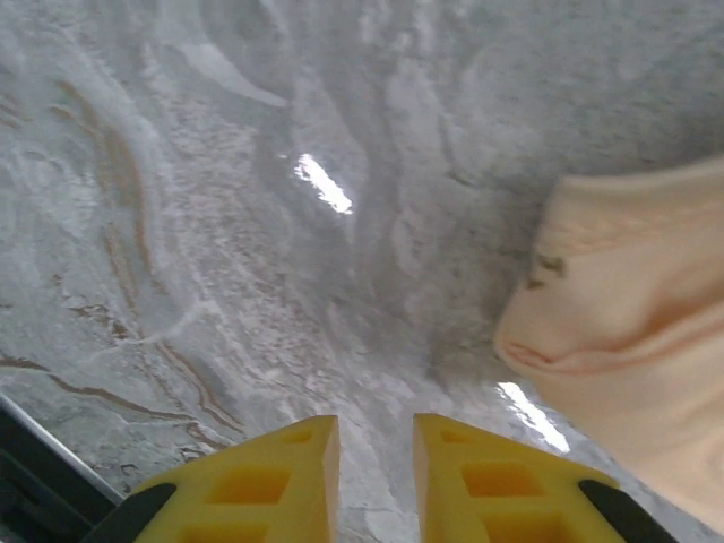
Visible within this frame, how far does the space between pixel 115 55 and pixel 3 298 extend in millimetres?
91

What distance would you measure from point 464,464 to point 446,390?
0.033m

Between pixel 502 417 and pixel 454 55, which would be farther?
pixel 502 417

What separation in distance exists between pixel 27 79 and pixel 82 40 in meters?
0.019

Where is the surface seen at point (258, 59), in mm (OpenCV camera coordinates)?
(-20, -39, 81)

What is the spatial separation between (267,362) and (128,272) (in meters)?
0.043

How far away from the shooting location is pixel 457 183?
0.266 ft

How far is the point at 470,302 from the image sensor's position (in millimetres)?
90

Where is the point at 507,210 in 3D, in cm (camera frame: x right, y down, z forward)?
(2.5, -1.1, 8.0)

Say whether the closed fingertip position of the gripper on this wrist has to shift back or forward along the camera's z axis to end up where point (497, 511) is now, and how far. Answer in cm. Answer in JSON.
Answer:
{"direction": "back", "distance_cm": 3.5}

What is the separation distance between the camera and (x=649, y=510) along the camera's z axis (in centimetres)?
10.1

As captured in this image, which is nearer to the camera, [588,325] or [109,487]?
[588,325]

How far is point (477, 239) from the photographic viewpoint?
84 millimetres

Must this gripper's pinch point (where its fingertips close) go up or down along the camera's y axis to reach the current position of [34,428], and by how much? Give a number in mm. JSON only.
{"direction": "down", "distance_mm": 23}

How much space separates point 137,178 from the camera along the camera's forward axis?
100 millimetres

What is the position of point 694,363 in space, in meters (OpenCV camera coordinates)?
(0.058, 0.016, 0.078)

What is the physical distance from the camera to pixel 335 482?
8.4 centimetres

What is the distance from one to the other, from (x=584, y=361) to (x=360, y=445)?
62 mm

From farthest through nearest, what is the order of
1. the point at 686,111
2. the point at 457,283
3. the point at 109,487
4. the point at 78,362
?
the point at 109,487, the point at 78,362, the point at 457,283, the point at 686,111

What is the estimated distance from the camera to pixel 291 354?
0.111 meters

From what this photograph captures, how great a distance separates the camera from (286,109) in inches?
3.30

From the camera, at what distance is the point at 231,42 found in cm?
8.1

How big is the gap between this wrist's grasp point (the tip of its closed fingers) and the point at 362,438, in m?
0.025

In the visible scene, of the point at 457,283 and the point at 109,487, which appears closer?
the point at 457,283

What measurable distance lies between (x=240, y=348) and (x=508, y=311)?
0.067 m

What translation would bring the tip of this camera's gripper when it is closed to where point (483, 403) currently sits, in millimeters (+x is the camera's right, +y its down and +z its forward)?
(25, -5, 8)

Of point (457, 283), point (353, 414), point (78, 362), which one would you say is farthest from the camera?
point (78, 362)
